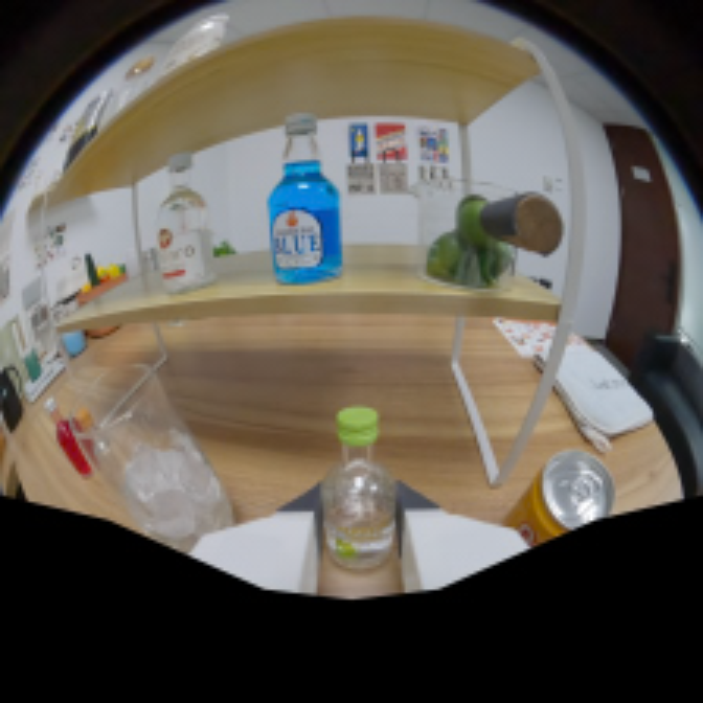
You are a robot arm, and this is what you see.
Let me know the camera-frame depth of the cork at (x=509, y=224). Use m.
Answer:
0.068
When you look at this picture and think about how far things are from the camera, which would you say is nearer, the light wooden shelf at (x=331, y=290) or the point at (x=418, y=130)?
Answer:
light wooden shelf at (x=331, y=290)
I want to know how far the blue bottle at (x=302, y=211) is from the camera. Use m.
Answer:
0.119
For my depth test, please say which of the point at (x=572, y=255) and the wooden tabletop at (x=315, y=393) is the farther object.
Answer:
wooden tabletop at (x=315, y=393)
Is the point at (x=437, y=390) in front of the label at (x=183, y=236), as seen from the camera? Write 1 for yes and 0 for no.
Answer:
0
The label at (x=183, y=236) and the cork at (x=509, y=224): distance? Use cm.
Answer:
16.8
